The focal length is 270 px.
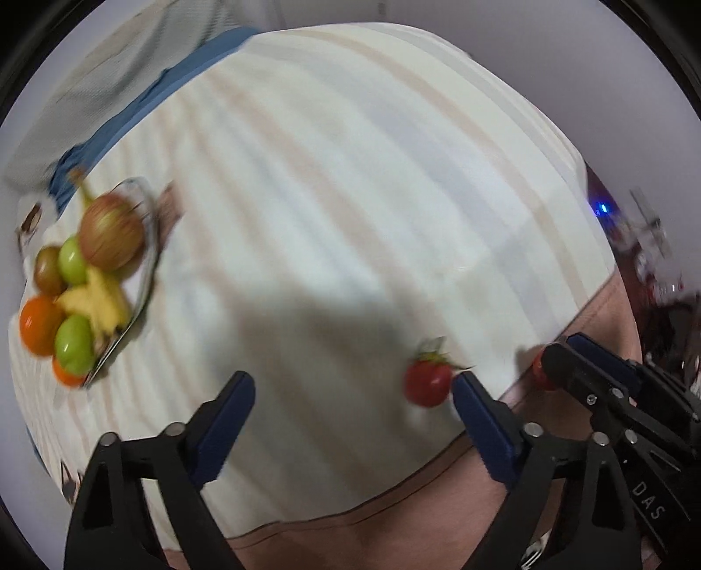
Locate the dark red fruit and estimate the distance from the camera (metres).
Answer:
[538,373], 0.127 metres

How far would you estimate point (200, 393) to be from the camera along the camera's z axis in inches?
5.87

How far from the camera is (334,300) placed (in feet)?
0.47

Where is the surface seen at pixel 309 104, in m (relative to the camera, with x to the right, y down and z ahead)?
(-0.029, -0.131, 0.149)

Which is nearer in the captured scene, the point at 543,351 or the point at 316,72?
the point at 543,351

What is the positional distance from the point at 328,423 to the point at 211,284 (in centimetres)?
11.0

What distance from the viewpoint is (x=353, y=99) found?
5.73 inches

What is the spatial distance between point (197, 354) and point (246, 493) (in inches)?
4.19

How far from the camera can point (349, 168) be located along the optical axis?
14.2 cm

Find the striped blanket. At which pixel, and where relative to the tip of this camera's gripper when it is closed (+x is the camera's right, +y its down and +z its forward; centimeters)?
(351, 197), offset (0.0, -8.9, 1.1)

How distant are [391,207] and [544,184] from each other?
0.11 metres

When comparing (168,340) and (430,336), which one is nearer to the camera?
(430,336)

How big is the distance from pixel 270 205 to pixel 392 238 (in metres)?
0.07

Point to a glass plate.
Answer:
(147, 263)

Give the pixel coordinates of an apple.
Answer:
(112, 233)

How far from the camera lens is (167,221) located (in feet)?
0.56

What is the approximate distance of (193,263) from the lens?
0.16 m

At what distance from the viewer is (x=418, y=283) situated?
0.14m

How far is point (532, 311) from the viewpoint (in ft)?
0.44

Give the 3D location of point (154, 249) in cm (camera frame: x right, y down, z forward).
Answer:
(-15.3, -3.6, 16.5)

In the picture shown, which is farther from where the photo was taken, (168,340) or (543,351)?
(168,340)
